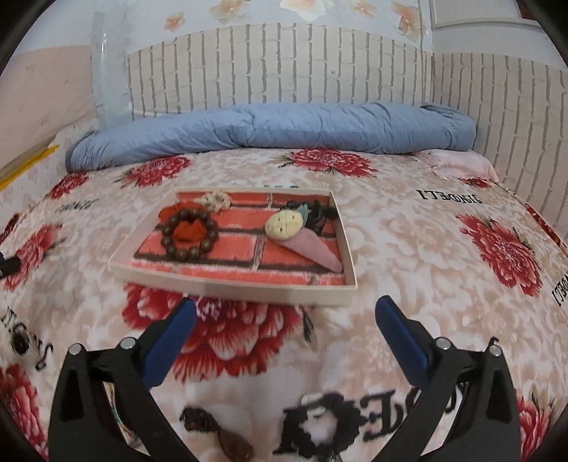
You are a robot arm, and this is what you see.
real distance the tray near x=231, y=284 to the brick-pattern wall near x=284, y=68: 113.0 cm
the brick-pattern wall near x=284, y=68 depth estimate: 89.6 cm
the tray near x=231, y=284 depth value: 22.3 cm
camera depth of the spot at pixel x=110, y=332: 18.5 cm
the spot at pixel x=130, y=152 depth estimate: 68.0 cm
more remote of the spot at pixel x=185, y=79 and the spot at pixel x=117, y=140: the spot at pixel x=185, y=79
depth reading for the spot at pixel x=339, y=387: 16.3 cm
